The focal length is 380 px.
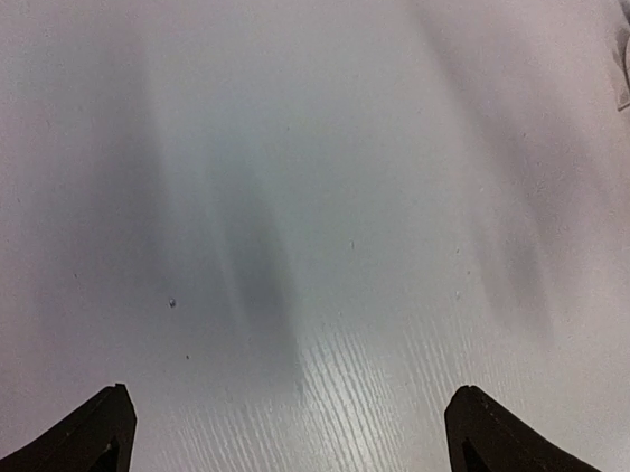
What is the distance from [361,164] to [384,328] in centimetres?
10.0

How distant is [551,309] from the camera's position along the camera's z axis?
0.245 metres

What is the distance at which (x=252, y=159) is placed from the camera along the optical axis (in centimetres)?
22.1

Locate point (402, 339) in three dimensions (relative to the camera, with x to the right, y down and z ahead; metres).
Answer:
(0.053, 0.063, 0.221)

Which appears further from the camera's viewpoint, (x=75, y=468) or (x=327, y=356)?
(x=327, y=356)

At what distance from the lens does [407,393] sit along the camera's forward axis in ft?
0.711

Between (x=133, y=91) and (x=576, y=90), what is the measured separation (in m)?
0.380

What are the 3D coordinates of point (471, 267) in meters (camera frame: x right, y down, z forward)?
(0.103, 0.022, 0.237)

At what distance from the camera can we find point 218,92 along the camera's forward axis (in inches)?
8.81

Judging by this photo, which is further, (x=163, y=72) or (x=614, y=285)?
(x=614, y=285)

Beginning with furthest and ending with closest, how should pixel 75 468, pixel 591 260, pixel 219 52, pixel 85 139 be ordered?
pixel 591 260, pixel 219 52, pixel 85 139, pixel 75 468

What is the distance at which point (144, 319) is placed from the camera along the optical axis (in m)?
0.196

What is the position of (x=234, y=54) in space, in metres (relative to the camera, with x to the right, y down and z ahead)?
(-0.053, -0.121, 0.230)

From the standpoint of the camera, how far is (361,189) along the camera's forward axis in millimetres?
231

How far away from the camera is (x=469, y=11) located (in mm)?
276

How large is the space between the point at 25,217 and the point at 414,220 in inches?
9.71

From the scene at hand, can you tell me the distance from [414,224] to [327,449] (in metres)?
0.147

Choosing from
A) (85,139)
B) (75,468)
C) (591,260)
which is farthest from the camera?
(591,260)

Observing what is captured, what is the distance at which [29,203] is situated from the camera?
0.191 metres

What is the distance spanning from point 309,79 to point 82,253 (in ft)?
0.590

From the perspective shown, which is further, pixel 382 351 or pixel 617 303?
pixel 617 303

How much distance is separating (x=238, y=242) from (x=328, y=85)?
11.8 cm

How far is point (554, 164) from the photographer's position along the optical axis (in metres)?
0.266
